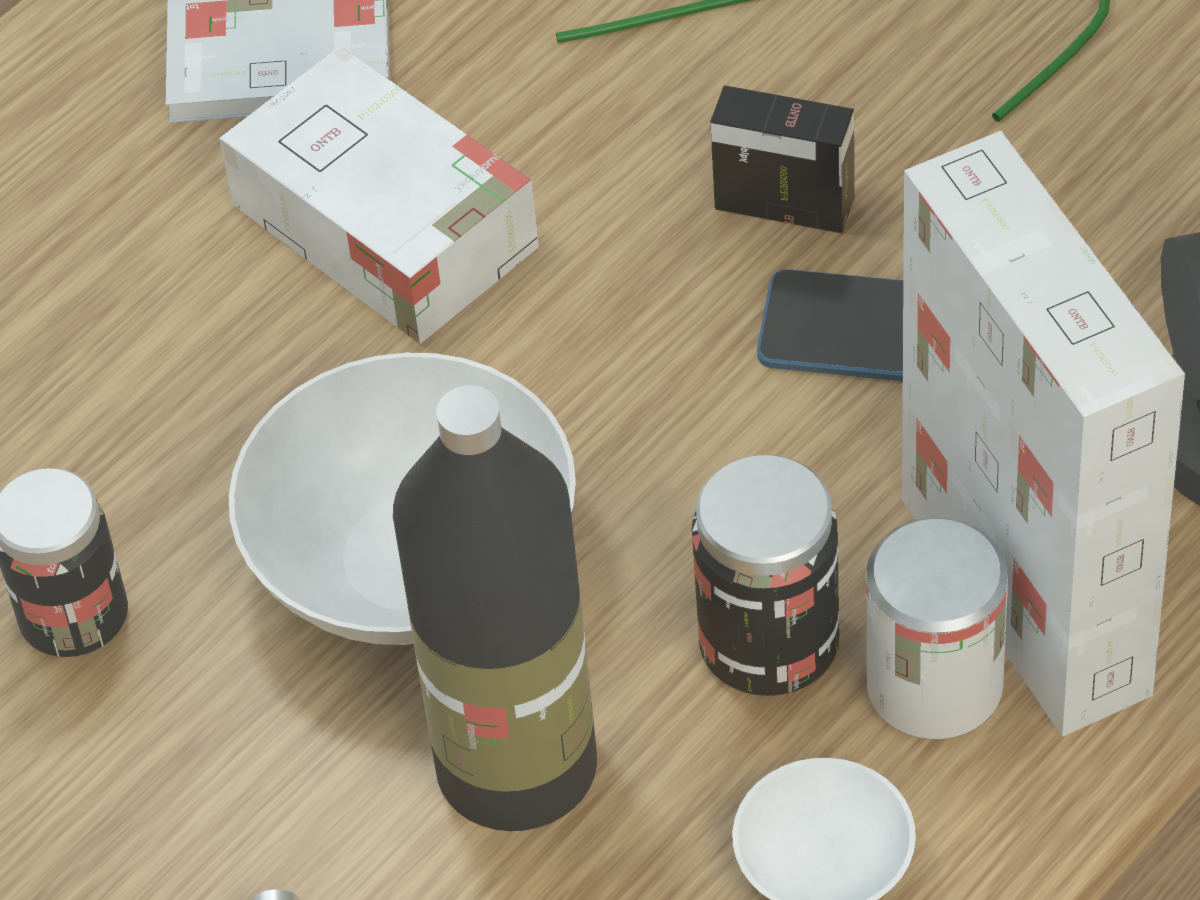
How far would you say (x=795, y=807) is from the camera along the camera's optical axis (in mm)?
2073

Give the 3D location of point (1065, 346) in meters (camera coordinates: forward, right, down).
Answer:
(1.898, 0.227, -0.051)

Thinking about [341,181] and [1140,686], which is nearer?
[1140,686]

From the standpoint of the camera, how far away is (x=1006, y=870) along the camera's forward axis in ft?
6.722

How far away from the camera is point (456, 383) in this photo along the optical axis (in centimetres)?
220.4

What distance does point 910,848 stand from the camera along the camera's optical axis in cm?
203.4

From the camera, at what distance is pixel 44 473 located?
6.940 ft

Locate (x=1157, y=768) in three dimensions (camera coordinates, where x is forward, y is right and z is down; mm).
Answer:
(2082, 298, 170)

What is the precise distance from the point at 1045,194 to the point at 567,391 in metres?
0.399

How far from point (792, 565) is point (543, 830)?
0.200 meters

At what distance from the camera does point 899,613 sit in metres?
2.020

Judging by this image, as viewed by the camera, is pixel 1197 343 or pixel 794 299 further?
pixel 794 299

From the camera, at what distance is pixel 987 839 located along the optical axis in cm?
206.1

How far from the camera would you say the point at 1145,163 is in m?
2.340

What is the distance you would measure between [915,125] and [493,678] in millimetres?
568

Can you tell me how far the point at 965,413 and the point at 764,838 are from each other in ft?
0.817
